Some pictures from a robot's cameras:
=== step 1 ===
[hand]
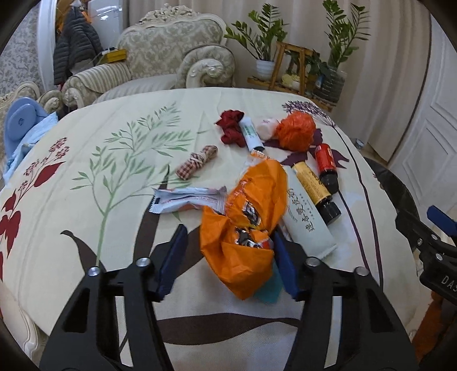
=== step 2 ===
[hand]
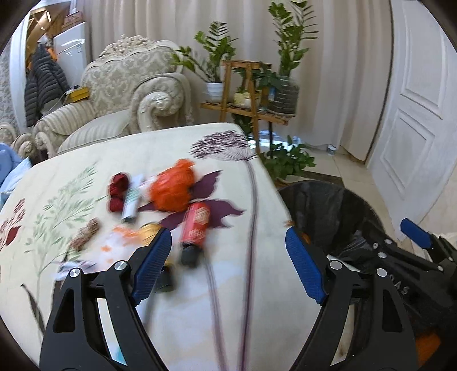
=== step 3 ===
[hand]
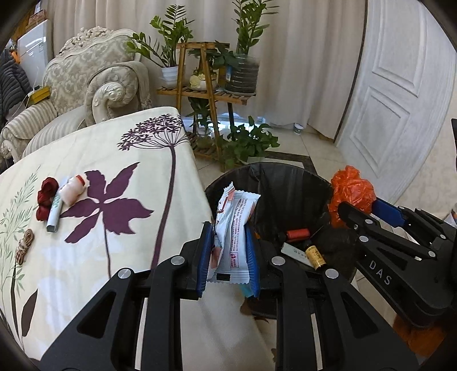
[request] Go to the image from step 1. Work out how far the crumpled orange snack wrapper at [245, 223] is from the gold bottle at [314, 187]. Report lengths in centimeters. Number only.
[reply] 9.1
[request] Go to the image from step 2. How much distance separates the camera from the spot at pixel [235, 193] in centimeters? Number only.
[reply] 22.9
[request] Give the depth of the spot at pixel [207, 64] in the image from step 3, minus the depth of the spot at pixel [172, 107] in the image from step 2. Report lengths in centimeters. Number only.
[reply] -15.7
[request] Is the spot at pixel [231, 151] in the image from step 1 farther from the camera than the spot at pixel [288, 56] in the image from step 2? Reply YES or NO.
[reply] NO
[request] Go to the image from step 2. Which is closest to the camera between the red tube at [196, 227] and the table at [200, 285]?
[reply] table
